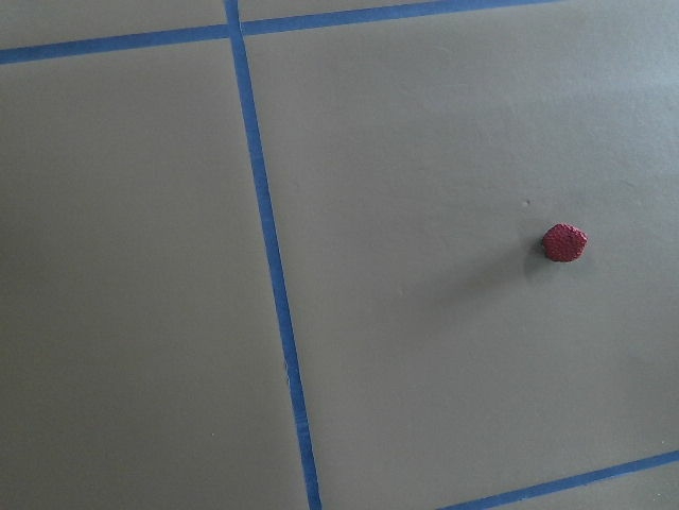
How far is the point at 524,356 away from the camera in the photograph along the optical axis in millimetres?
398

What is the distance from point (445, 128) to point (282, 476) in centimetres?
29.5

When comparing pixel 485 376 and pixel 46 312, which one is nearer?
pixel 46 312

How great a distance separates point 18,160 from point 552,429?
453mm

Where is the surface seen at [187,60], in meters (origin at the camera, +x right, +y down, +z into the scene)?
(-0.110, -0.143, 0.356)

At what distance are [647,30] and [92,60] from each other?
43.3 cm

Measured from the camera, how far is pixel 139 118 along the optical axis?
0.353m

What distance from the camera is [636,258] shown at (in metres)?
0.408

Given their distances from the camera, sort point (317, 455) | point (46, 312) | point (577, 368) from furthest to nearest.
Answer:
point (577, 368) → point (317, 455) → point (46, 312)

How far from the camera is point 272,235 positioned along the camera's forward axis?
36.9 centimetres

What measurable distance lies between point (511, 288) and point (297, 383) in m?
0.185

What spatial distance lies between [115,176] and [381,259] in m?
0.203

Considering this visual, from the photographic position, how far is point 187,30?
1.165 ft

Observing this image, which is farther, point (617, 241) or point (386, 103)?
point (617, 241)

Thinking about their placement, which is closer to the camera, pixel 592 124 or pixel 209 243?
pixel 209 243

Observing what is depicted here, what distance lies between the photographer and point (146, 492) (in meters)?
0.363

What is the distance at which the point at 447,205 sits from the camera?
386 millimetres

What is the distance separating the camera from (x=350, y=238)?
0.376 metres

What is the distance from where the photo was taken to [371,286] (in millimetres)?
380

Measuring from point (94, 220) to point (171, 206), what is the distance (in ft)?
0.176

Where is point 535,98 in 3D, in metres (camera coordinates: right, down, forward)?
(0.155, -0.127, 0.392)

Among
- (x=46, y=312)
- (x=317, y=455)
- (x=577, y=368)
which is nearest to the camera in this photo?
(x=46, y=312)

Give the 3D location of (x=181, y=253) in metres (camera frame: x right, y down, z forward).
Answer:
(-0.115, -0.003, 0.360)
